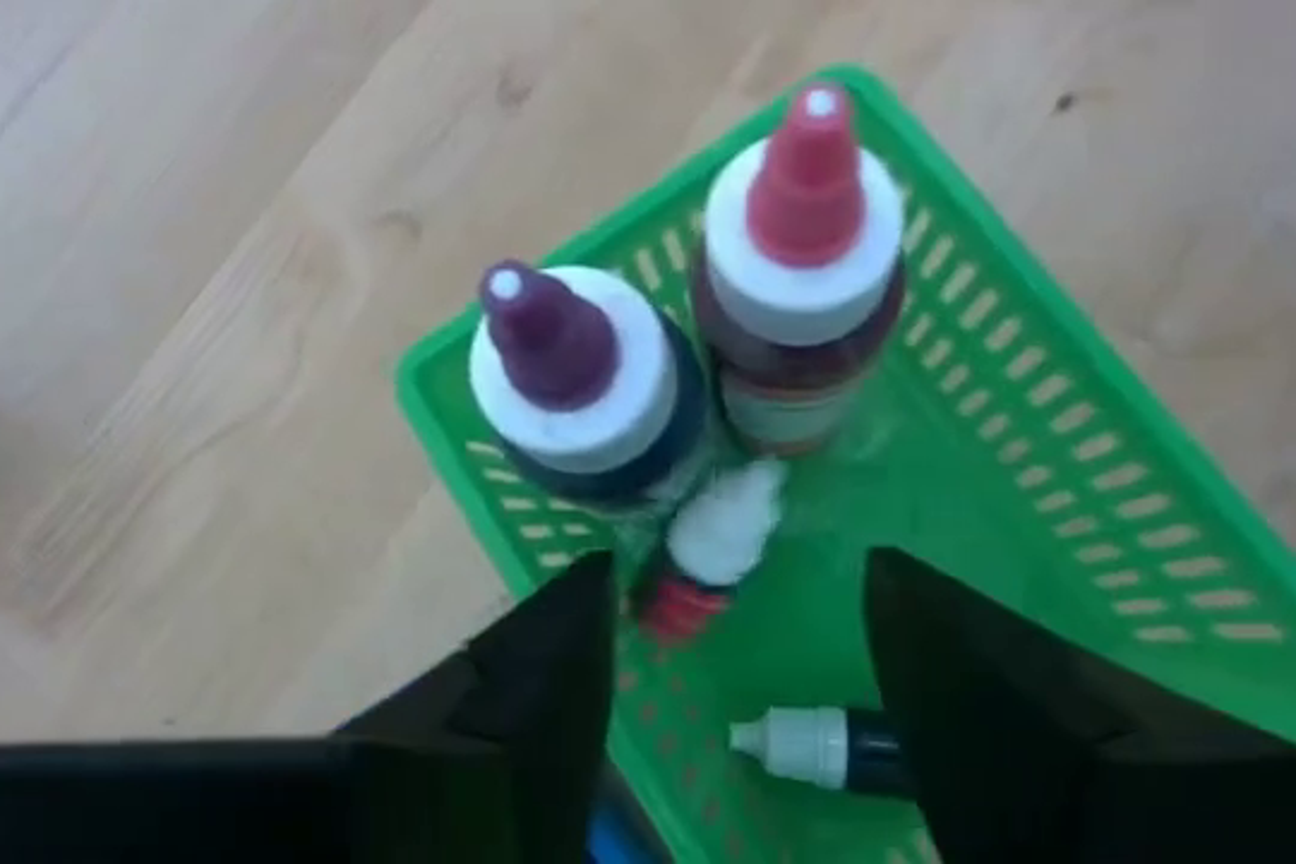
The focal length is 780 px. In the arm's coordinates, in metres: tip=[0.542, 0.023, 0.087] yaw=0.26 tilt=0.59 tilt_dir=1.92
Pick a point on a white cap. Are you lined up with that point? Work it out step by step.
White cap: pixel (793, 740)
Where the gripper would land: (728, 597)
Error right in the image ≈ 0.013 m
Error up in the image ≈ -0.030 m
Image right, in the arm's axes = (cos(yaw), sin(yaw)) = (cos(0.26), sin(0.26)) = (0.966, 0.257)
Image up, in the arm's axes = (-sin(yaw), cos(yaw)) = (-0.257, 0.966)
Move = error right × image right + error up × image up = 0.013 × (0.966, 0.257) + (-0.030) × (-0.257, 0.966) = (0.020, -0.026) m
Target = tip + move = (0.542, 0.023) + (0.020, -0.026) = (0.562, -0.003) m
Length of the move = √(0.020² + (-0.026)²) = 0.033 m
Lined up (within 0.02 m)? 0.033 ≥ 0.02, so no
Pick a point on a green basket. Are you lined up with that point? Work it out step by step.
Green basket: pixel (1011, 466)
Where the gripper would land: (728, 597)
Error right in the image ≈ 0.064 m
Error up in the image ≈ 0.028 m
Image right, in the arm's axes = (cos(yaw), sin(yaw)) = (cos(0.26), sin(0.26)) = (0.966, 0.257)
Image up, in the arm's axes = (-sin(yaw), cos(yaw)) = (-0.257, 0.966)
Move = error right × image right + error up × image up = 0.064 × (0.966, 0.257) + 0.028 × (-0.257, 0.966) = (0.055, 0.043) m
Target = tip + move = (0.542, 0.023) + (0.055, 0.043) = (0.597, 0.066) m
Length of the move = √(0.055² + 0.043²) = 0.070 m
Lined up (within 0.02 m)? 0.070 ≥ 0.02, so no
